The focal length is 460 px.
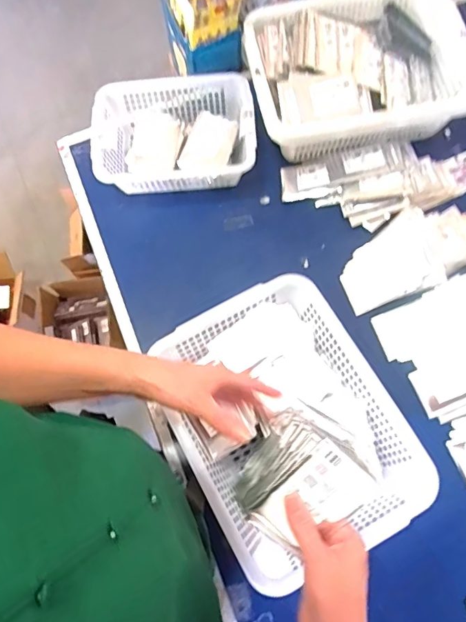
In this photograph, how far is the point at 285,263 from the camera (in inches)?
30.91

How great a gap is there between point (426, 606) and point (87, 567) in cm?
57.1

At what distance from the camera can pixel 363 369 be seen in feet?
2.107

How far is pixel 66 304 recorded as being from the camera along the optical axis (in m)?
1.411

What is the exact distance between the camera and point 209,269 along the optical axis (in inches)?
31.81

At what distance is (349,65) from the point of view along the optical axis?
760 millimetres

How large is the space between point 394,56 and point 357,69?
83 mm

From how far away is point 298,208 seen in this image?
0.814 meters

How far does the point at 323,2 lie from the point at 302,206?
1.206 feet

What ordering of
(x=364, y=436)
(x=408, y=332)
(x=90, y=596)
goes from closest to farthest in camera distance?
(x=90, y=596) → (x=364, y=436) → (x=408, y=332)

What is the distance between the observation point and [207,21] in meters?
0.772

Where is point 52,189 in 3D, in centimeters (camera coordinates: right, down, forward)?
(-69.7, -46.6, 176.9)

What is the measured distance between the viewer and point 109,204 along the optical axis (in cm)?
82.3

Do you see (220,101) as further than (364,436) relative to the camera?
Yes

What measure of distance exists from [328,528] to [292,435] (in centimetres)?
9.3

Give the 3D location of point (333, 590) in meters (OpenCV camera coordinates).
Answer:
(0.081, 0.226, 0.362)

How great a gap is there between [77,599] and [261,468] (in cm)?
22.1

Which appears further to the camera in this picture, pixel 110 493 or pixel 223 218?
pixel 223 218

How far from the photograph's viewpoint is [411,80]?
2.644 ft

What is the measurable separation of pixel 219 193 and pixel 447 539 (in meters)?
0.654

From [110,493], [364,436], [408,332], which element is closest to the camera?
[110,493]

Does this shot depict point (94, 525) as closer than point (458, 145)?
Yes

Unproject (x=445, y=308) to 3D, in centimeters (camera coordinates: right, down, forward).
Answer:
(33.4, -0.3, 72.4)
